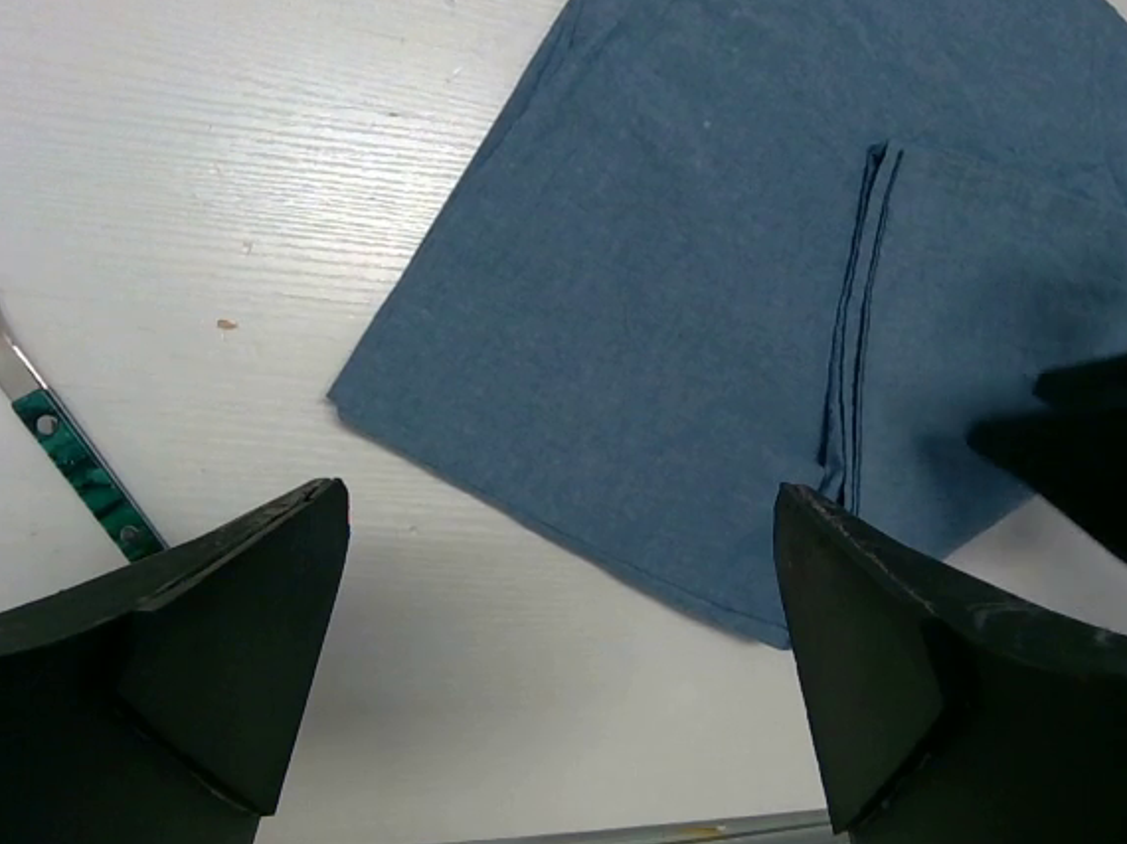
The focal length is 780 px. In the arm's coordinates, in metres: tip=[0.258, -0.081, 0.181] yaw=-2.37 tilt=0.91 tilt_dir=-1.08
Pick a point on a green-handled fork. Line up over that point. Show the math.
Green-handled fork: pixel (48, 420)
Going straight down, the gripper lands at: (431, 445)
Error right in the picture ~ -0.133 m
Error up in the picture ~ 0.011 m
Picture right, in the arm's axes = (cos(yaw), sin(yaw)) = (cos(-2.37), sin(-2.37)) = (-0.717, -0.697)
Picture up, in the arm's axes = (-sin(yaw), cos(yaw)) = (0.697, -0.717)
Move = error right * picture right + error up * picture up = -0.133 * (-0.717, -0.697) + 0.011 * (0.697, -0.717) = (0.103, 0.085) m
Goal = tip + move = (0.258, -0.081) + (0.103, 0.085) = (0.361, 0.004) m
Length of the move = sqrt(0.103**2 + 0.085**2) = 0.134 m
Lined up before moving (within 0.02 m)? 0.134 >= 0.02, so no
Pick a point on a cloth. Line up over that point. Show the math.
Cloth: pixel (613, 340)
Going straight down, the gripper lands at: (431, 445)
Error right in the picture ~ 0.076 m
Error up in the picture ~ 0.043 m
Picture right, in the arm's axes = (cos(yaw), sin(yaw)) = (cos(-2.37), sin(-2.37)) = (-0.717, -0.697)
Picture up, in the arm's axes = (-sin(yaw), cos(yaw)) = (0.697, -0.717)
Move = error right * picture right + error up * picture up = 0.076 * (-0.717, -0.697) + 0.043 * (0.697, -0.717) = (-0.025, -0.084) m
Goal = tip + move = (0.258, -0.081) + (-0.025, -0.084) = (0.233, -0.165) m
Length of the move = sqrt((-0.025)**2 + (-0.084)**2) = 0.088 m
Lined up before moving (within 0.02 m)? 0.088 >= 0.02, so no
